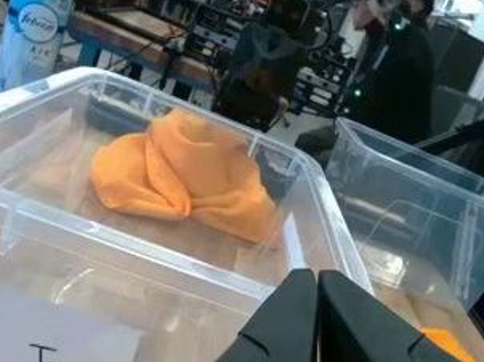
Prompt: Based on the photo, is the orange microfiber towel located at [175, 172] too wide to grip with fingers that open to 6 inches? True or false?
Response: false

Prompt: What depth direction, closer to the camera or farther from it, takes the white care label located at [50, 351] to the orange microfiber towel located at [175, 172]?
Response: farther

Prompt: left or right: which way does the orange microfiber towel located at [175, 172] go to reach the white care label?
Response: left

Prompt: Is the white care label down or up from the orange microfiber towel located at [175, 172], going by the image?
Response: down

